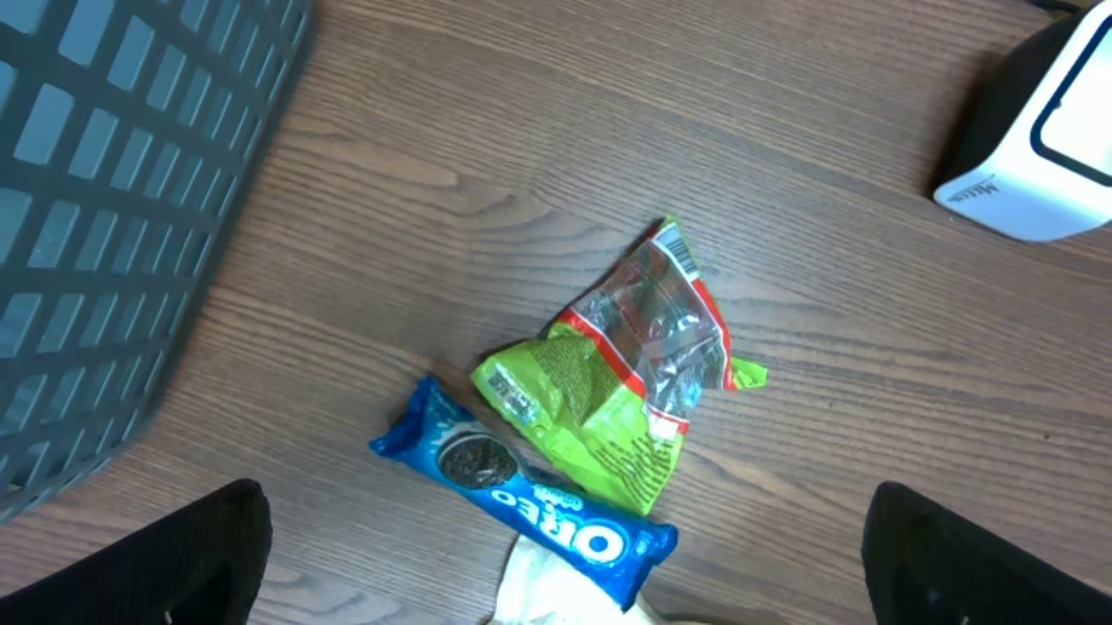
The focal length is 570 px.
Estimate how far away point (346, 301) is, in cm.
37.2
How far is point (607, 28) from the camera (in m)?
0.38
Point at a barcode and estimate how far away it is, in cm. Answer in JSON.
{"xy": [669, 240], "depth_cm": 35.2}
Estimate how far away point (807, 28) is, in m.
0.39
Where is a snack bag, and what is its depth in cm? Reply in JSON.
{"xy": [596, 388], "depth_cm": 34.5}
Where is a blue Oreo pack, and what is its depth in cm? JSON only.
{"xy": [612, 544], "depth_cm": 34.2}
